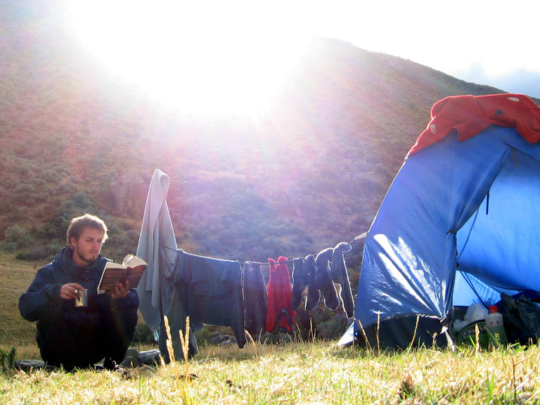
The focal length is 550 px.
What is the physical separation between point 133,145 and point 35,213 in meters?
9.11

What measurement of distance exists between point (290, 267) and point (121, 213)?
17140 mm

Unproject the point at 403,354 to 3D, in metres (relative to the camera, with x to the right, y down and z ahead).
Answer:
(0.88, 1.00, 3.61)

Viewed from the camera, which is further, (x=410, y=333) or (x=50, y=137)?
(x=50, y=137)

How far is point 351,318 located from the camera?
5547 millimetres

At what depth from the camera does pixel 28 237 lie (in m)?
18.2

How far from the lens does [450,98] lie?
17.9 feet

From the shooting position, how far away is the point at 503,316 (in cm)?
497

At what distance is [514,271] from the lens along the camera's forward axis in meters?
6.32

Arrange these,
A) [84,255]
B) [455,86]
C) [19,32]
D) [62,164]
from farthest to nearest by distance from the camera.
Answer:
[455,86], [19,32], [62,164], [84,255]

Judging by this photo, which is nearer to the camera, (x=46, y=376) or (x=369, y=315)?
(x=46, y=376)

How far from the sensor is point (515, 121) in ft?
16.7

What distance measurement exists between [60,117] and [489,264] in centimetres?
2670

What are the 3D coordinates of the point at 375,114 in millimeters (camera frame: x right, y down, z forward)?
(7418, -6133, 38510)

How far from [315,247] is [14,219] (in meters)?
10.7

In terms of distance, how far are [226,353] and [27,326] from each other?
23.6 ft

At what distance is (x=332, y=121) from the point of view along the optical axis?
36656 millimetres

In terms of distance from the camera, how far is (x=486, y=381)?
2100 mm

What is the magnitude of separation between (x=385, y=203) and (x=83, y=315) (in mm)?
3042

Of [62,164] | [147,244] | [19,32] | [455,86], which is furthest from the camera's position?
[455,86]

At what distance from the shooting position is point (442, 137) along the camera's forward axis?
542 centimetres

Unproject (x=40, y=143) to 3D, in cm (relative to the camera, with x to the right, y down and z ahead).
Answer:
(-1067, -276, 2597)
